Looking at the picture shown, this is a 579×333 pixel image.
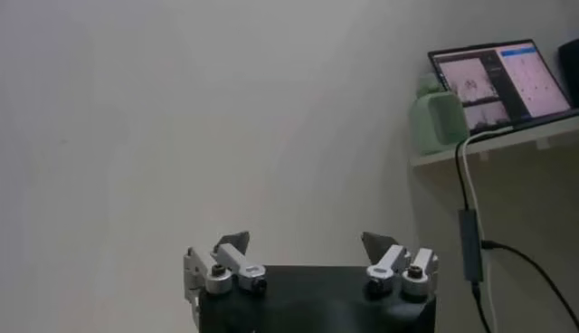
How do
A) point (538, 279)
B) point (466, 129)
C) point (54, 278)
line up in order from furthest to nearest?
point (538, 279) > point (466, 129) > point (54, 278)

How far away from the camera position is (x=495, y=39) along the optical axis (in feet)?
2.754

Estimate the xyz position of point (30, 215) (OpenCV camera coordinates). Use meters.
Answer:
(-0.471, 0.086, 0.527)

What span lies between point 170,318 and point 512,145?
672 mm

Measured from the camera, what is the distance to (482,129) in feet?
2.327

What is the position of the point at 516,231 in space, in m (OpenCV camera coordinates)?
(0.571, 0.162, 0.751)

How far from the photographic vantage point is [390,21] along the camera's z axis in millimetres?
767

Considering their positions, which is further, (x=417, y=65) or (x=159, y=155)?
(x=417, y=65)

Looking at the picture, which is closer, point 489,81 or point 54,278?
point 54,278

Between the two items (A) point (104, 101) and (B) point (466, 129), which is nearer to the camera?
(A) point (104, 101)

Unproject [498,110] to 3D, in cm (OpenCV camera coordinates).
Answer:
(52.2, -14.4, 74.4)

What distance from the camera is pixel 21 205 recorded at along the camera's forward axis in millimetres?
526

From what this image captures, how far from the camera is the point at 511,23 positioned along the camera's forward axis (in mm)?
865

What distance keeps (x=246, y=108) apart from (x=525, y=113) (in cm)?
71.5

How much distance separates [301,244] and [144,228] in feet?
1.025

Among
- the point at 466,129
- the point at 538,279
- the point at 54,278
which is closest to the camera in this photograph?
the point at 54,278

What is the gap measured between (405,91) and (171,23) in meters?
0.570

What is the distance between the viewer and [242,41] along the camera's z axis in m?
0.664

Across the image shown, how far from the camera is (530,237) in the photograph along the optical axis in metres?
0.757

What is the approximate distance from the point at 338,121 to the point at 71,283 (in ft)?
2.022

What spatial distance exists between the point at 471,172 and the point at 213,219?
2.088 ft

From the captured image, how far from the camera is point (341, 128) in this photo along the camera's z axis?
0.687 m

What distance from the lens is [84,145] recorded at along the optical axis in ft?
1.840
